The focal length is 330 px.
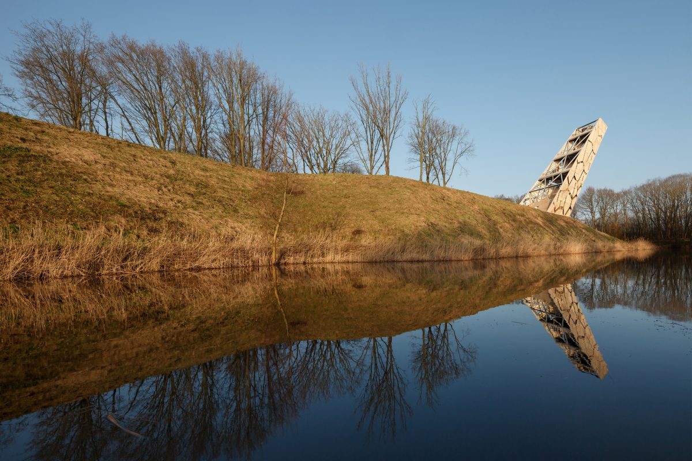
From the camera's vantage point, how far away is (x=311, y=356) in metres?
4.16

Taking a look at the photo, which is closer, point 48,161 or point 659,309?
point 659,309

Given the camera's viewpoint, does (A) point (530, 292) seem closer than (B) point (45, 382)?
No

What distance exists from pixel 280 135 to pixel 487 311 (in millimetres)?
12439

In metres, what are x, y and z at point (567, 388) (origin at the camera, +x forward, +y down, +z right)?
(3.12, 1.47, 2.07)

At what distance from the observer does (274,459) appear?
215 cm

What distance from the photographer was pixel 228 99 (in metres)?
32.2

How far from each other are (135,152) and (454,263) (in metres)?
20.9

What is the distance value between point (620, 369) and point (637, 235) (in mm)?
56919

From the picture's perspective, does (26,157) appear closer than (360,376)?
No

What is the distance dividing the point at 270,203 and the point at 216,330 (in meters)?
19.3

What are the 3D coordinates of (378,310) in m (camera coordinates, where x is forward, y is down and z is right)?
(6.63, 1.58, 0.65)

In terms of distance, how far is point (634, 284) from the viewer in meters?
10.2

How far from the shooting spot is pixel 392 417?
277cm

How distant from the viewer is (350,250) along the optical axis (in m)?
17.9

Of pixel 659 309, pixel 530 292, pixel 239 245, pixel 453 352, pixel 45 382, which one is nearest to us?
pixel 45 382

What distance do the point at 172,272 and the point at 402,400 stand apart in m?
12.1

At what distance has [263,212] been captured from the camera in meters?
22.2

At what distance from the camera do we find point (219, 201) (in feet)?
68.8

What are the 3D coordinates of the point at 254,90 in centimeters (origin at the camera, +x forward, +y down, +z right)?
(3288, -1381, -899)

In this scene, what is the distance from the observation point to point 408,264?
55.8ft

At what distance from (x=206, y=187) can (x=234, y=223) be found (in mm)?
4550

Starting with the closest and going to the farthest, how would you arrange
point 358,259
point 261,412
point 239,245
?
point 261,412, point 239,245, point 358,259
